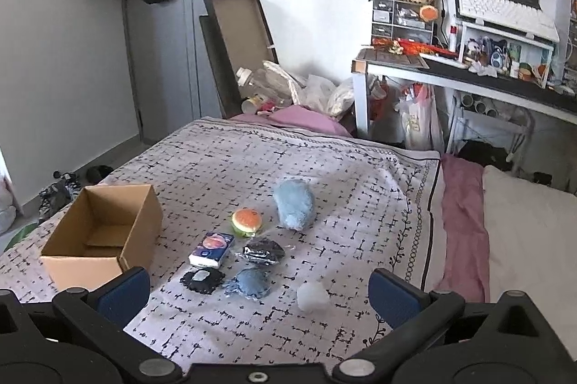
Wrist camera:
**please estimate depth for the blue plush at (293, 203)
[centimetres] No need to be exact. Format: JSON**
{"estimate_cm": 59}

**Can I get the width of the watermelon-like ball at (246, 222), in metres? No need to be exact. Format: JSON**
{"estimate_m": 0.05}

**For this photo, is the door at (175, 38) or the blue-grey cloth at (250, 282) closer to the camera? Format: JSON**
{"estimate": "blue-grey cloth"}

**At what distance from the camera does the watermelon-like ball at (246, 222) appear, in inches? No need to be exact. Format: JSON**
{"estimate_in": 24}

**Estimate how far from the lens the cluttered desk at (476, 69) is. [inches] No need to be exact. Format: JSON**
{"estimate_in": 32}

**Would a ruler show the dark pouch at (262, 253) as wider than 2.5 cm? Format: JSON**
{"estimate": true}

